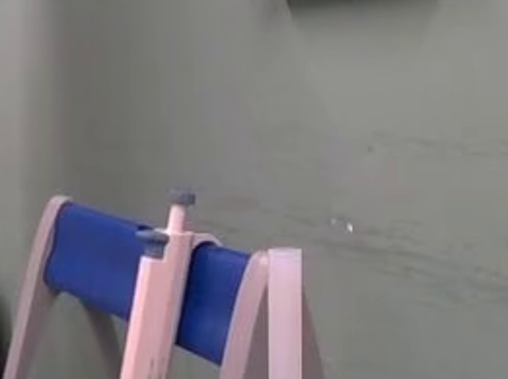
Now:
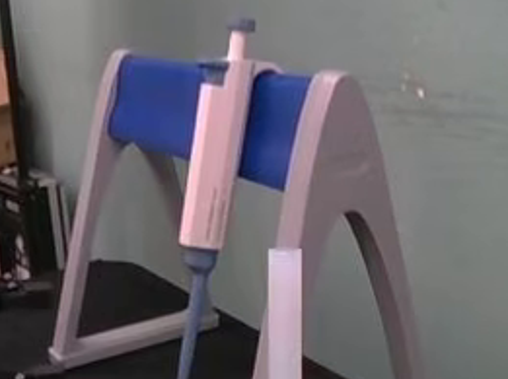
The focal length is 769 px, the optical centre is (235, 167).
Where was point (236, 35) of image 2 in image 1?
[176, 209]
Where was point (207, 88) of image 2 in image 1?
[147, 261]
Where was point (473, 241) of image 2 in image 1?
[401, 376]
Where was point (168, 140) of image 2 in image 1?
[105, 298]
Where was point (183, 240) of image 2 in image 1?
out of view
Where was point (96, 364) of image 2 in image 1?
out of view
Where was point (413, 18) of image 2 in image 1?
[343, 157]
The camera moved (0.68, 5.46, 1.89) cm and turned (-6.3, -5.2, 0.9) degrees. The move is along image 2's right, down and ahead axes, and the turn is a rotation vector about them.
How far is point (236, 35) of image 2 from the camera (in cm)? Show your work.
In image 1: (176, 209)
Lens distortion: small
Without the rotation = (176, 209) rotated by (6.3, 5.2, -0.9) degrees = (246, 125)
Parallax in y = 125 - 35 = 90 px
Pixels from centre = 125 - 167 = -42 px
Depth = (focal length * move down - pixels from centre * move ahead) / parallax = (769 * 5.46 - (-42) * 1.89) / 90 = (4198.74 - (-79.38)) / 90 = 4278.12 / 90 = 47.5 cm
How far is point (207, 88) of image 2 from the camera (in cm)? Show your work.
In image 1: (147, 261)
Lens distortion: small
Without the rotation = (147, 261) rotated by (6.3, 5.2, -0.9) degrees = (218, 176)
Parallax in y = 176 - 88 = 88 px
Pixels from centre = 176 - 167 = 9 px
Depth = (focal length * move down - pixels from centre * move ahead) / parallax = (769 * 5.46 - 9 * 1.89) / 88 = (4198.74 - 17.01) / 88 = 4181.73 / 88 = 47.5 cm
